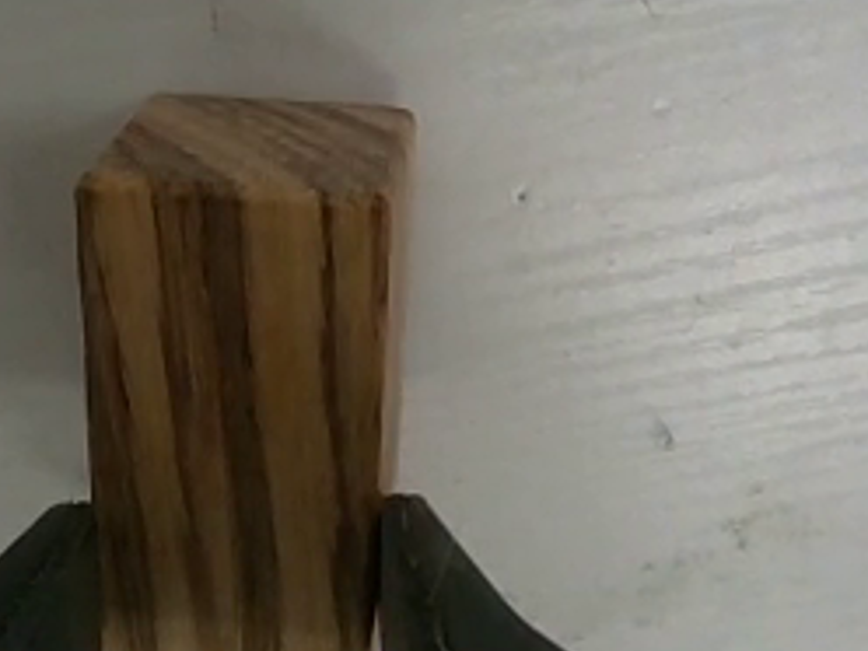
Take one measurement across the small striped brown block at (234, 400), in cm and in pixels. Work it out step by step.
Actual size ≈ 3.1 cm
Endpoints: (87, 391), (395, 410)
Apparent size = √((395 − 87)² + (410 − 391)²) = 309 px
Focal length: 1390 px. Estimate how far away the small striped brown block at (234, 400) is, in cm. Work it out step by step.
Distance from the camera = focal length × actual size ÷ apparent size = 1390 × 3.1 ÷ 309 = 13.9 cm
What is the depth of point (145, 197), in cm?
12.9
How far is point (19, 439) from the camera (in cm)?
17.1
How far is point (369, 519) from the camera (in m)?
0.142
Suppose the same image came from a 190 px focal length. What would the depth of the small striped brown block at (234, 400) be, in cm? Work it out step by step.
Distance from the camera = focal length × actual size ÷ apparent size = 190 × 3.1 ÷ 309 = 1.9 cm
